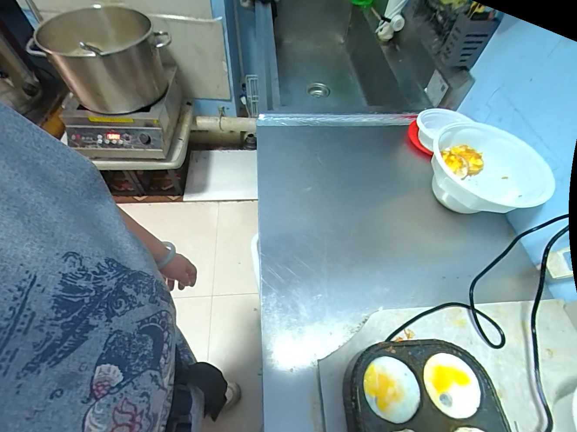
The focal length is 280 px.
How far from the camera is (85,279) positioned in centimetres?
18.4

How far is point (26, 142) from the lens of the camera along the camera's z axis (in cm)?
19.3

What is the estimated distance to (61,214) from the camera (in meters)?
0.19

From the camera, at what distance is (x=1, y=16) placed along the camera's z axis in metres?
1.14

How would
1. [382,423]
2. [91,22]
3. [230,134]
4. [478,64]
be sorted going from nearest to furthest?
[382,423]
[478,64]
[91,22]
[230,134]

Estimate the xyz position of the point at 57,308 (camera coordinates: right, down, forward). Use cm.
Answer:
(-13.9, 5.6, 16.8)

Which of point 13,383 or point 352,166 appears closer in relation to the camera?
point 13,383

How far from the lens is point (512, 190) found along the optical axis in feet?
1.97

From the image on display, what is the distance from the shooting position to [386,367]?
16.08 inches

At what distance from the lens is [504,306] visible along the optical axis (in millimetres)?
532

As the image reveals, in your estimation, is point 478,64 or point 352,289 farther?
point 478,64

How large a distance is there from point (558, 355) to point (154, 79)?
1463 millimetres

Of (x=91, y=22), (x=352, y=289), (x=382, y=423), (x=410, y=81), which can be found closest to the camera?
(x=382, y=423)

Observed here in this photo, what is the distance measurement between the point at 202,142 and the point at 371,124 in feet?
4.44

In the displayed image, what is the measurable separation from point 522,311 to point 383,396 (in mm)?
345

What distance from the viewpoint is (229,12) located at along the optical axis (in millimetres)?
1414

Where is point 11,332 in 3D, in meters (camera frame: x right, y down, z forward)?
(-0.149, 0.062, 0.150)

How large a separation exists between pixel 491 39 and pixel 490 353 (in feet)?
2.32

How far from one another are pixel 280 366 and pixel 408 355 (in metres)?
0.21

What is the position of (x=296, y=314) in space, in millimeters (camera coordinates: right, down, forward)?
(14, 184, 524)

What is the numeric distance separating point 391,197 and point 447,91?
0.37 m

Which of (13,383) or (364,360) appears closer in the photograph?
(13,383)

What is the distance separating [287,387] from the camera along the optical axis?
45.8cm
